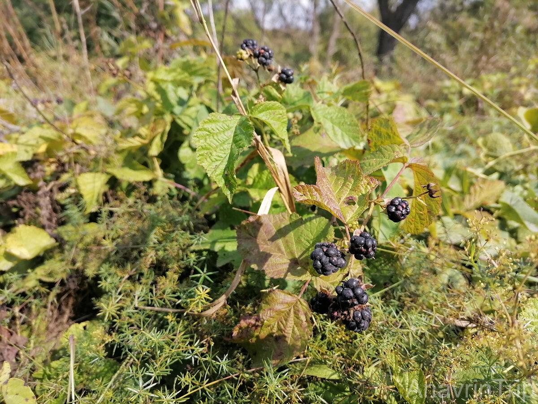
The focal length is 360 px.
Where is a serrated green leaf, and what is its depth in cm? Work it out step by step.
Position in the image: (282, 243)
Endpoints: (237, 246), (331, 239)
Apparent size = sqrt((331 - 237)^2 + (246 - 239)^2) = 94 px
Actual size ≈ 4.7 cm
Depth = focal length * actual size / apparent size = 360 * 4.7 / 94 = 18.0 cm
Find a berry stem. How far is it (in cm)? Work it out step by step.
Position in the image: (393, 180)
Endpoints: (381, 197), (406, 163)
Apparent size = sqrt((406 - 381)^2 + (197 - 163)^2) = 42 px
Actual size ≈ 2.1 cm
Depth = focal length * actual size / apparent size = 360 * 2.1 / 42 = 18.0 cm
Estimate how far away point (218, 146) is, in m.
0.182
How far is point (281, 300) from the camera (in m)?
0.173
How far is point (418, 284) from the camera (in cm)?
20.9
